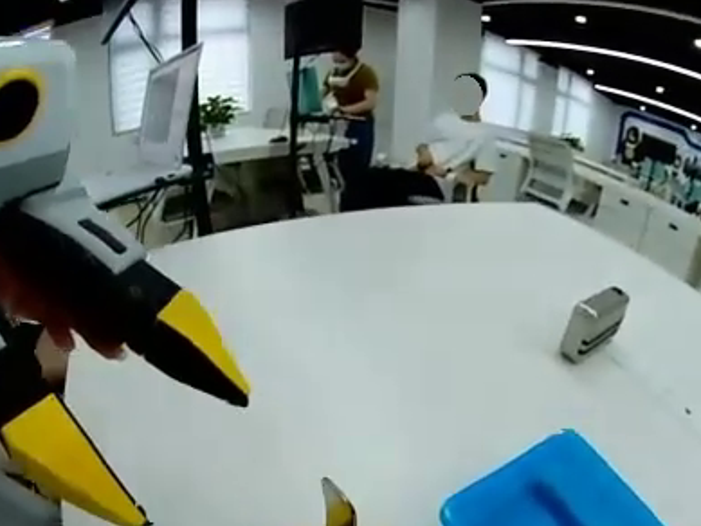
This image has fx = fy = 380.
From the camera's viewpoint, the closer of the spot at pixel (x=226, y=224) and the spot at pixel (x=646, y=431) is the spot at pixel (x=646, y=431).
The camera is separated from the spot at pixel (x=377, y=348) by 0.37 meters.
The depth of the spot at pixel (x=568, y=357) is 0.37 meters.
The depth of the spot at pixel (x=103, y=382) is 0.30 meters.
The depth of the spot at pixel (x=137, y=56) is 3.11 meters.
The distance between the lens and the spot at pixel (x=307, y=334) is 0.39 meters.
